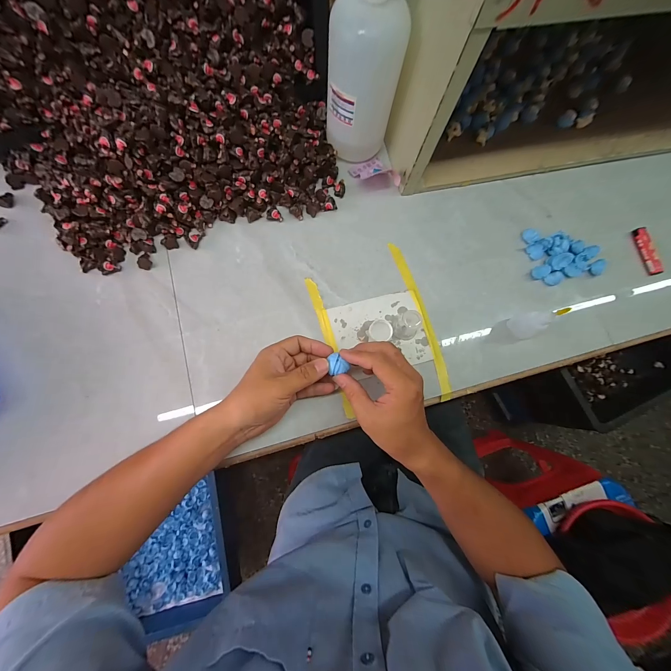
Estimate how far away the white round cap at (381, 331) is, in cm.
39.4
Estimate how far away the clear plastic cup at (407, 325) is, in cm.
38.3
